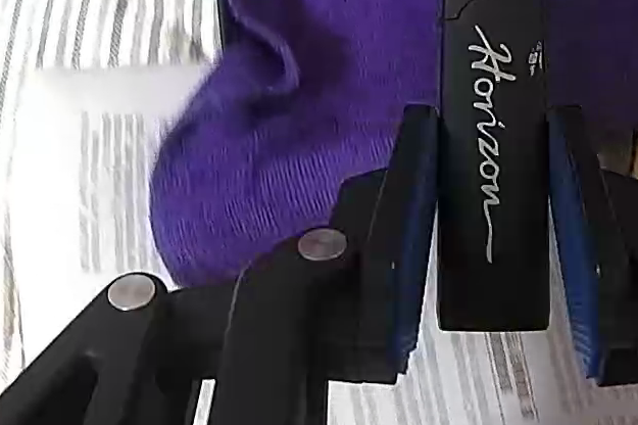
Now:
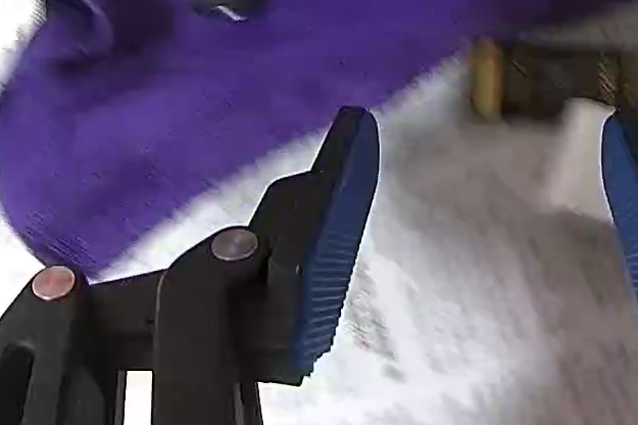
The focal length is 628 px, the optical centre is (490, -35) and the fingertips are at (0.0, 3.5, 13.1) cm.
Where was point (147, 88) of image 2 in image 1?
[328, 136]
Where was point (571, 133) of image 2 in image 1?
out of view
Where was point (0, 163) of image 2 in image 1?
[162, 196]
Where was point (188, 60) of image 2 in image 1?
[363, 112]
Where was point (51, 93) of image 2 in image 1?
[237, 132]
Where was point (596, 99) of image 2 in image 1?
out of view
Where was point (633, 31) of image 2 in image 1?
out of view
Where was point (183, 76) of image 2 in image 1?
[359, 127]
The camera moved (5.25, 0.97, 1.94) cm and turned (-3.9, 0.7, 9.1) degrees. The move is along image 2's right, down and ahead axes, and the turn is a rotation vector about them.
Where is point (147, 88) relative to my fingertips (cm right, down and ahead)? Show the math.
Same point in image 1: (328, 136)
Lens distortion: too large to triangulate
Depth ≈ 13.7 cm
Right of the camera ≈ -8.5 cm
Down from the camera ≈ 3.1 cm
Offset = (right, down, depth) - fingertips = (-8.5, 3.1, 13.7) - (0.0, 3.5, 13.1) = (-8.5, -0.4, 0.6) cm
Between the fingers? no
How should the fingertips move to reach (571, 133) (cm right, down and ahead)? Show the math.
Same point in image 1: out of view, so can't triangulate
Depth ≈ 15.4 cm
Right of the camera ≈ 2.0 cm
Down from the camera ≈ 4.3 cm
Offset = (right, down, depth) - fingertips = (2.0, 4.3, 15.4) - (0.0, 3.5, 13.1) = (2.0, 0.8, 2.3) cm
Between the fingers? no
